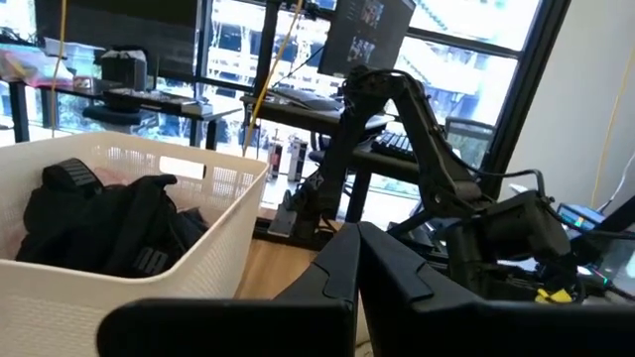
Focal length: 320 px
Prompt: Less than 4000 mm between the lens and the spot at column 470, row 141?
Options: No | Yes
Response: Yes

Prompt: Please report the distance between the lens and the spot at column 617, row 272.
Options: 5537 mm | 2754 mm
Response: 2754 mm

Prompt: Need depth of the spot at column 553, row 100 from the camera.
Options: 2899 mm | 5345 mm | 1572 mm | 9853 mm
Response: 2899 mm

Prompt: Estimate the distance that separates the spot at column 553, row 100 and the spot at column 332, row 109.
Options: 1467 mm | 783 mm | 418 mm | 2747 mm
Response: 2747 mm

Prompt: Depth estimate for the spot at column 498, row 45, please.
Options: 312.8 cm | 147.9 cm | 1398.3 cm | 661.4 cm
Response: 312.8 cm

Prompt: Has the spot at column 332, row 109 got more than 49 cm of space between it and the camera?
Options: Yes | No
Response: Yes

